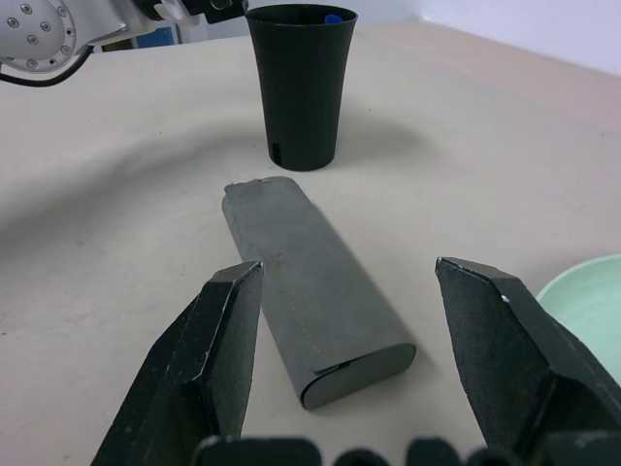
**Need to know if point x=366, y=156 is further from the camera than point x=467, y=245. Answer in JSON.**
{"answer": true}

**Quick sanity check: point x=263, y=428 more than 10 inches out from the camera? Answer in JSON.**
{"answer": false}

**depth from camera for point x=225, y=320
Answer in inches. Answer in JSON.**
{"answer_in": 2.8}

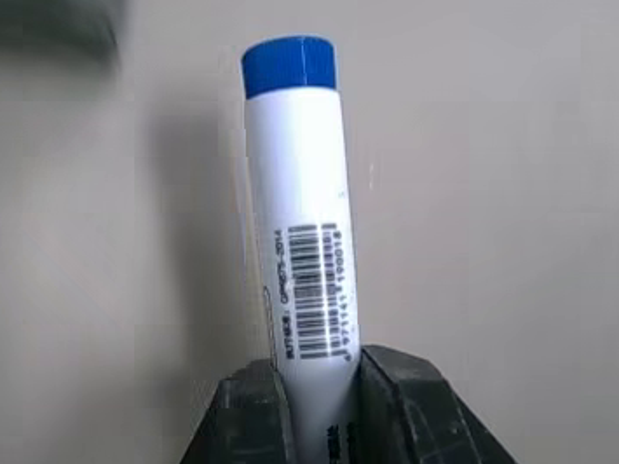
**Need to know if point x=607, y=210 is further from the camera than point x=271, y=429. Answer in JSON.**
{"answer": true}

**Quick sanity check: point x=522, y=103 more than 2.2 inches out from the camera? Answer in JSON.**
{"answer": true}

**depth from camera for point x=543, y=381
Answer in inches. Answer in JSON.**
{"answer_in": 4.9}

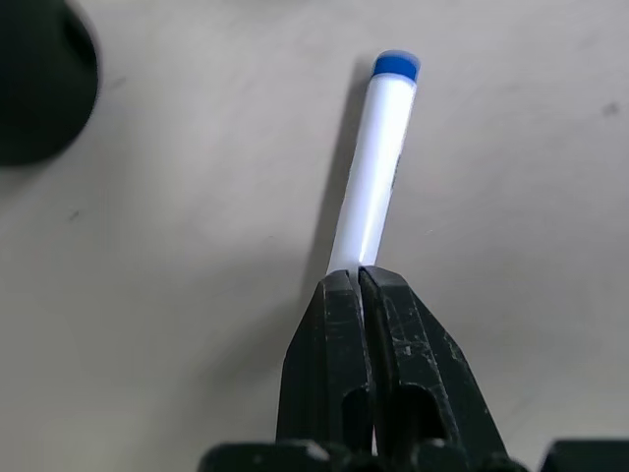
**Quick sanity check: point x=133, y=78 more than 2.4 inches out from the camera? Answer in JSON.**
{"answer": true}

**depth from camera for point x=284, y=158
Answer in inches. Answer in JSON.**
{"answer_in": 4.6}

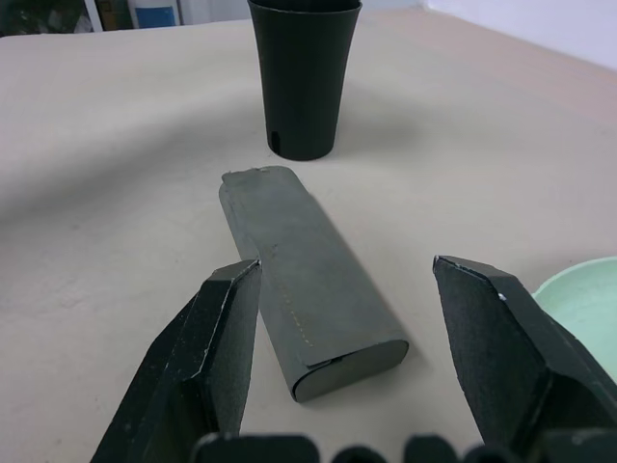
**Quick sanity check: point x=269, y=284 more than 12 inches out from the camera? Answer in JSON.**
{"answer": false}

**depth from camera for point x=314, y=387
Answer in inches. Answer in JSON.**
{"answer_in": 6.2}

